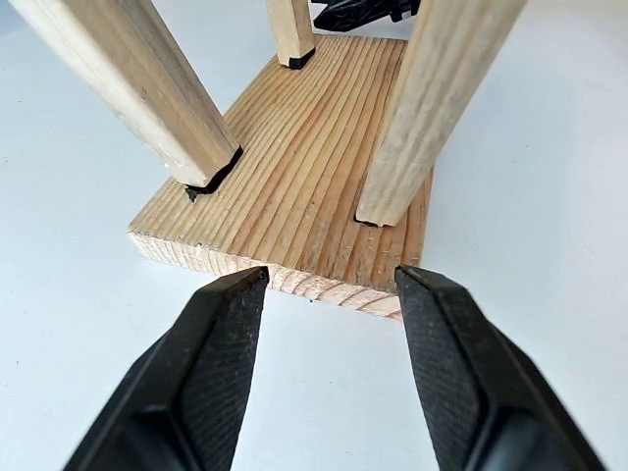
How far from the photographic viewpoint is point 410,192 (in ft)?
0.42

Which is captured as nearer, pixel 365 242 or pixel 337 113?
pixel 365 242

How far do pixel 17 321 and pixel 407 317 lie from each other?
196 mm

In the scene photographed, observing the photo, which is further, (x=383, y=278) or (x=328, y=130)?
(x=328, y=130)

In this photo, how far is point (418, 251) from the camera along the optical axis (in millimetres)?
139

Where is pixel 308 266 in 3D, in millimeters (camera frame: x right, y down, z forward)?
(-7, 6, 137)

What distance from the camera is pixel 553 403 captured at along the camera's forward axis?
0.06 m

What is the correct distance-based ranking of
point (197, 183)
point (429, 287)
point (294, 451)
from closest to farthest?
1. point (429, 287)
2. point (294, 451)
3. point (197, 183)

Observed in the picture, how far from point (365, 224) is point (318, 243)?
26 mm

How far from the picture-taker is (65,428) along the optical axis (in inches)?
4.81

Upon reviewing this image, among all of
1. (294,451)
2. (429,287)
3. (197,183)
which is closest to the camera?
(429,287)

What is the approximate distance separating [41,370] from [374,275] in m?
0.16

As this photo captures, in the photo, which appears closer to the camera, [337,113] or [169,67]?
[169,67]

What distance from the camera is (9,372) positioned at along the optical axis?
13.7 cm

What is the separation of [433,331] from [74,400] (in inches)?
6.06

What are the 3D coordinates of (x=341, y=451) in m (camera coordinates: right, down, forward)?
(0.007, 0.076, 0.115)

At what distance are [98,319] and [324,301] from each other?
116 mm

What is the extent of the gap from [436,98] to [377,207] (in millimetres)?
57

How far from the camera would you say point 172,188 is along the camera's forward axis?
17.1 centimetres

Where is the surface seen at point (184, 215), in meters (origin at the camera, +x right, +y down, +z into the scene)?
(-0.074, -0.021, 0.158)

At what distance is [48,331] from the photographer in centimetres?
14.9

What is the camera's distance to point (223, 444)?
0.07 meters

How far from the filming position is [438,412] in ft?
0.22
